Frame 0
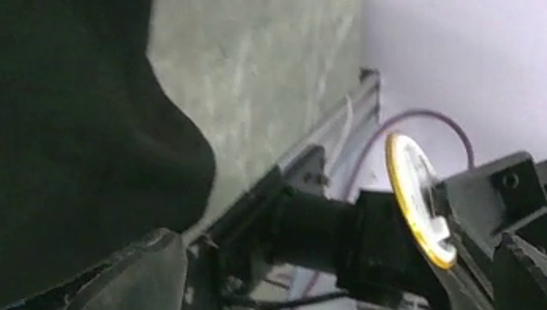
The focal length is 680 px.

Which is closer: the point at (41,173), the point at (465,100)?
point at (41,173)

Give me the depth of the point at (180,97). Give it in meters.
0.432

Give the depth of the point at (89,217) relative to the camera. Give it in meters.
0.357

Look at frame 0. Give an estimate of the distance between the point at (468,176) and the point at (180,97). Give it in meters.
0.248

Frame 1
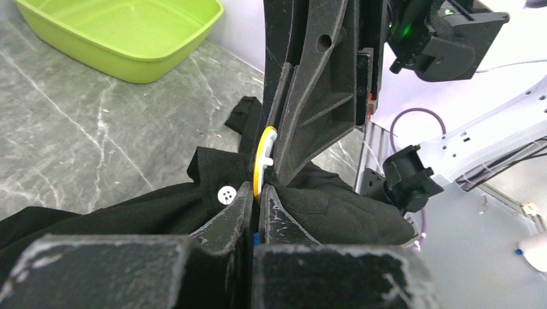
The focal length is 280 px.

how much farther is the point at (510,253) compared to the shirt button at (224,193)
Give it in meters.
0.459

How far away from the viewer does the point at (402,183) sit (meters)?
0.435

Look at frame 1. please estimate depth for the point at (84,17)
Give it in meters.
0.564

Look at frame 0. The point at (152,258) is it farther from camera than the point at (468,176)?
nope

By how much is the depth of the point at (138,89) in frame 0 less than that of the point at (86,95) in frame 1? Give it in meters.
0.103

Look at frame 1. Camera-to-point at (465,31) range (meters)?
0.224

